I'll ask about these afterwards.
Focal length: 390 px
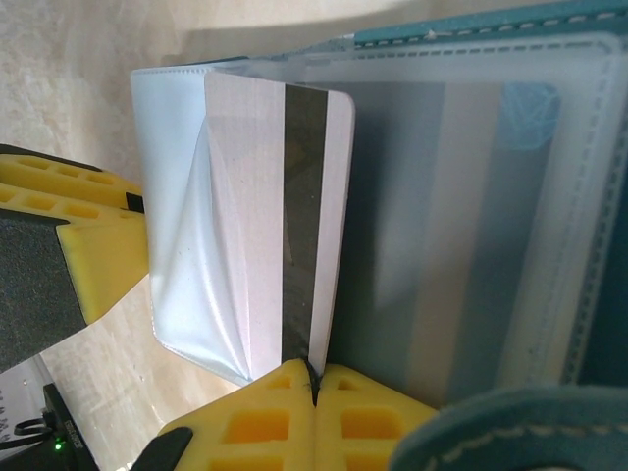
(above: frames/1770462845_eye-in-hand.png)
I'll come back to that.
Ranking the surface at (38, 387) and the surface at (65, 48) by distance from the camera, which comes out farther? surface at (38, 387)
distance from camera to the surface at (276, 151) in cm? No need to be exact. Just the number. 8
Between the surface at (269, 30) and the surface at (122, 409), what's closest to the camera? surface at (269, 30)
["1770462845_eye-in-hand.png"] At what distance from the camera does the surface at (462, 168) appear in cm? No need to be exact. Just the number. 7
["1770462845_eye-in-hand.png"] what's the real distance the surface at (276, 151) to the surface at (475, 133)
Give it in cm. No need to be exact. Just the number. 4
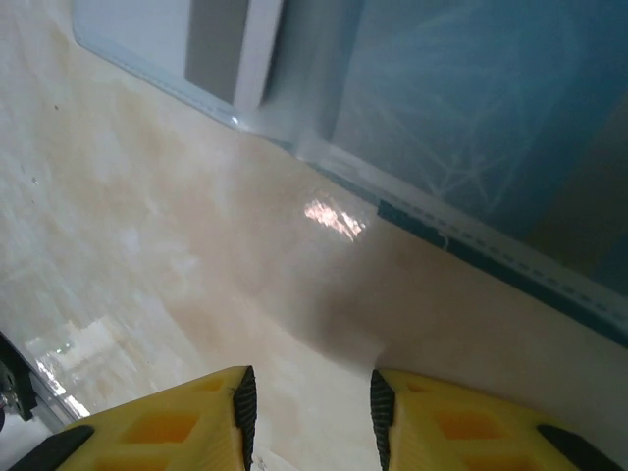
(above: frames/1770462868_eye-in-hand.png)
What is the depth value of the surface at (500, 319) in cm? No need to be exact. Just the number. 7
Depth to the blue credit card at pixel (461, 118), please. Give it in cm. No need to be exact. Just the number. 6
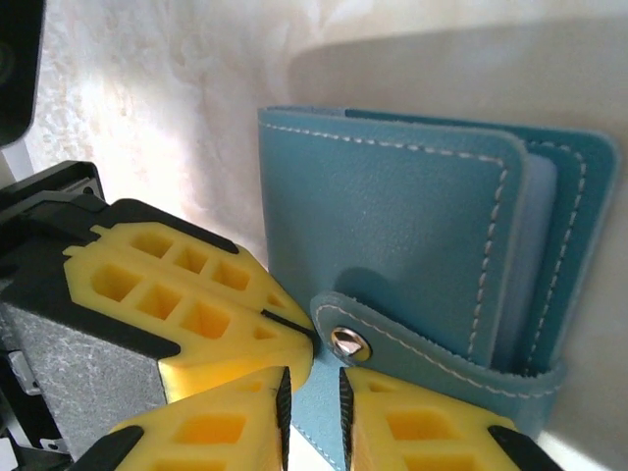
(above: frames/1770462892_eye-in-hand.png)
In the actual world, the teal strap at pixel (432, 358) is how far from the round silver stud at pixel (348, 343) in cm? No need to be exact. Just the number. 2
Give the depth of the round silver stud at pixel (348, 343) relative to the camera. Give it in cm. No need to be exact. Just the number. 9
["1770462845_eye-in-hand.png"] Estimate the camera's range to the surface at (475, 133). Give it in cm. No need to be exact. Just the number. 6
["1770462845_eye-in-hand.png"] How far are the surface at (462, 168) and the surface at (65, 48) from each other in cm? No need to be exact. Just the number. 25
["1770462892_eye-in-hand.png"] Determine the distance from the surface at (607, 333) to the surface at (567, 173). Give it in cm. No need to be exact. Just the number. 3
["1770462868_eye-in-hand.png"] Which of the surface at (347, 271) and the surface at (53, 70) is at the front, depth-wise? surface at (347, 271)
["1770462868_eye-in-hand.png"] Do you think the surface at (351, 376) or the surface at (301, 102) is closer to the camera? surface at (301, 102)
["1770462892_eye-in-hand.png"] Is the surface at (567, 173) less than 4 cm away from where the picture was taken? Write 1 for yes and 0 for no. 0
